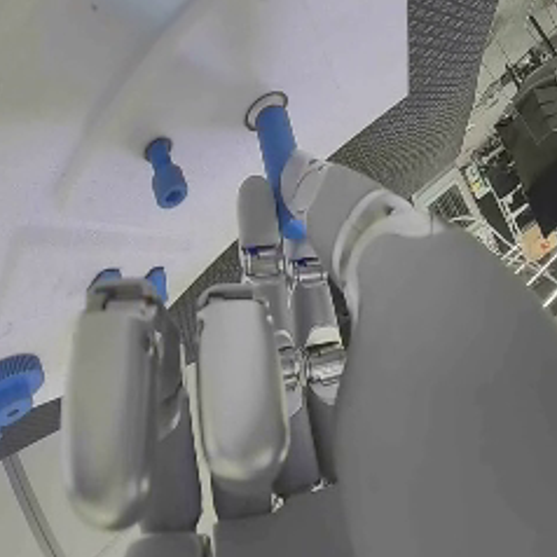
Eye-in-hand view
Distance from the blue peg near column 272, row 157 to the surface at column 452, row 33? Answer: 0.149m
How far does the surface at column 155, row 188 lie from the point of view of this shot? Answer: 0.122m
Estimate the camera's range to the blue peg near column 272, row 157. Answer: 0.137m
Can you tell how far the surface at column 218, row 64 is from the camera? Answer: 0.111m
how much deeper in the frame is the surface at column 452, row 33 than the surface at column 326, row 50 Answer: 0.033m
